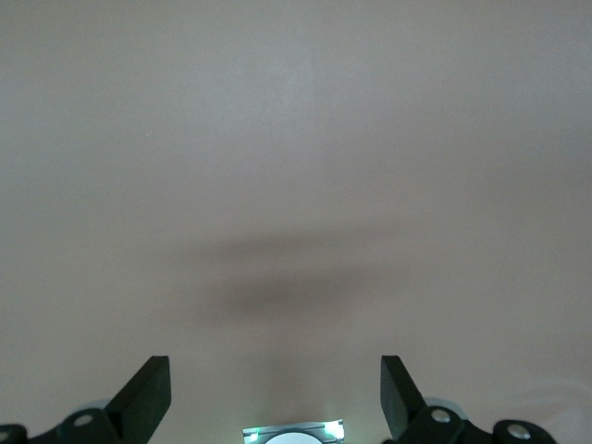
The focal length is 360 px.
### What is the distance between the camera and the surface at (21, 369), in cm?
63.2 cm.

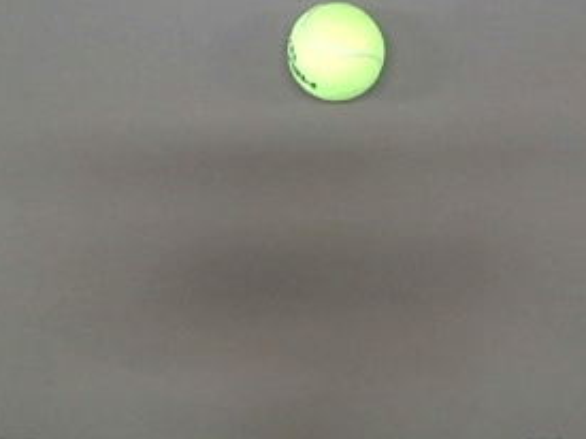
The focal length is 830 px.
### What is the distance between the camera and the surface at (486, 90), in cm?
58.1 cm.

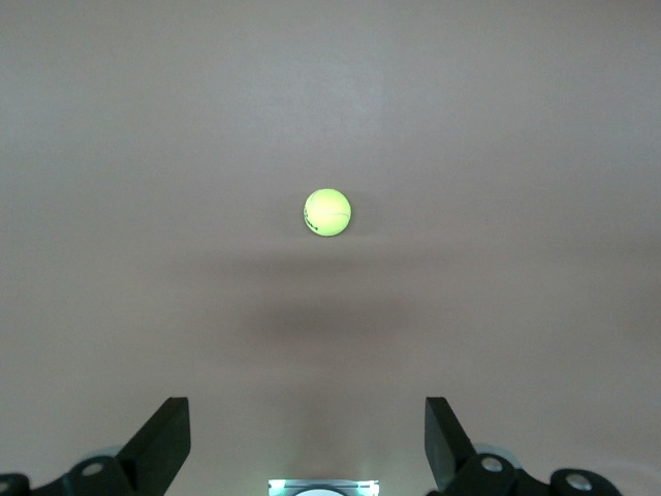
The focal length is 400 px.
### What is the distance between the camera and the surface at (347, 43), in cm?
53.8 cm.

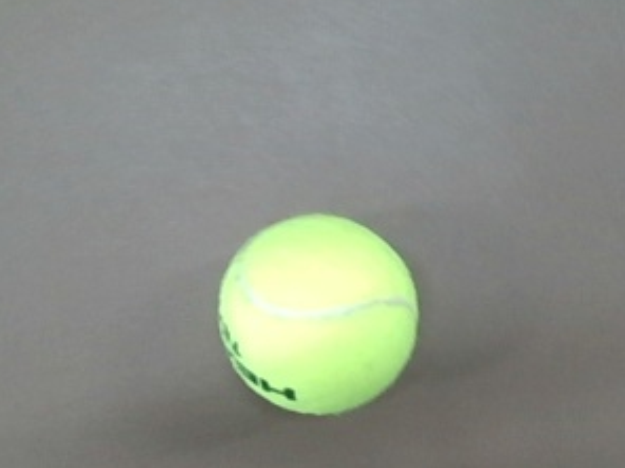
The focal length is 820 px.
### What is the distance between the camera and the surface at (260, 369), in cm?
24.3 cm.

